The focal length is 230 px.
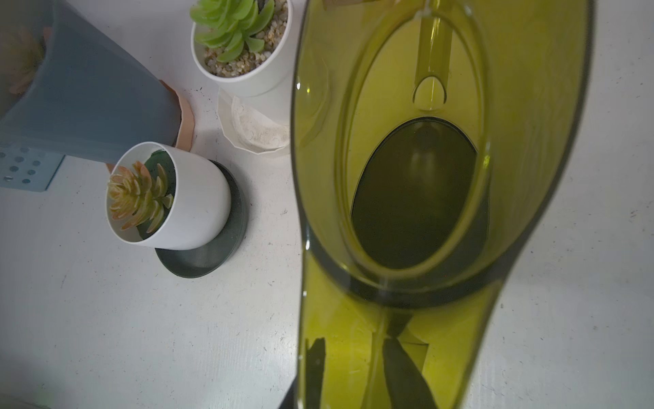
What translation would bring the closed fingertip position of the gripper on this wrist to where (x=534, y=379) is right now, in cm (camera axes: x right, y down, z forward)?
(15.8, 7.6, 8.9)

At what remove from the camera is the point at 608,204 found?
7.59 inches

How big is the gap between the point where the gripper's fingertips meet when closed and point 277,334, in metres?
0.17

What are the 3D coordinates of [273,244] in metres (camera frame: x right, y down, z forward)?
(-0.073, 0.034, 0.257)

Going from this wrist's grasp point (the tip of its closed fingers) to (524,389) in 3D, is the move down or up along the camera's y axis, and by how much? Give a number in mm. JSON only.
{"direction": "down", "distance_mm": 84}

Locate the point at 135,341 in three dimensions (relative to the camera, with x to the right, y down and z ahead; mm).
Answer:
(-252, 148, 281)

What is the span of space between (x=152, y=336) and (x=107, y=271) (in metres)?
0.11

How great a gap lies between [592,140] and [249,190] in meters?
0.34

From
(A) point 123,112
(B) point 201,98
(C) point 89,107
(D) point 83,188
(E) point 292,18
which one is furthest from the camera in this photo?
(D) point 83,188

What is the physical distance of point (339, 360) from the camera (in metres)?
0.08

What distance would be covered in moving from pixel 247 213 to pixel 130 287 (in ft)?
0.61

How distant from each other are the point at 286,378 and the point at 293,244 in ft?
0.41

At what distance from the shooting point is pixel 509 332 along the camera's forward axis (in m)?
0.19

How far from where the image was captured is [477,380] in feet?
0.63

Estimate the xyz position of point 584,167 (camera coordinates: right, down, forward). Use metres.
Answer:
(0.216, -0.037, 0.201)

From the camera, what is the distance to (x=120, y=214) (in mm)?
201

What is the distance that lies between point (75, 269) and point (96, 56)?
286mm

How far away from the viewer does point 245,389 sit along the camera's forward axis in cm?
24.0

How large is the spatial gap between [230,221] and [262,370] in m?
0.15

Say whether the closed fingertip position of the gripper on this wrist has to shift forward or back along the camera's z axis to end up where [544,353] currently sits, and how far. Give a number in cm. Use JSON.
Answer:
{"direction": "forward", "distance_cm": 9.0}

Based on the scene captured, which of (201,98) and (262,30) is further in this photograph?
(201,98)

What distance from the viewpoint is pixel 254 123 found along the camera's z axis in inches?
10.63

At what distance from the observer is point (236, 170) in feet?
0.92

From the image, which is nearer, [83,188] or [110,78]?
[110,78]

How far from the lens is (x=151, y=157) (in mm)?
220

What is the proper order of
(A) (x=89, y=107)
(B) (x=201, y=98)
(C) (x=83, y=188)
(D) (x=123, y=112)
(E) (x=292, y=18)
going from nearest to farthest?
(E) (x=292, y=18) < (A) (x=89, y=107) < (D) (x=123, y=112) < (B) (x=201, y=98) < (C) (x=83, y=188)
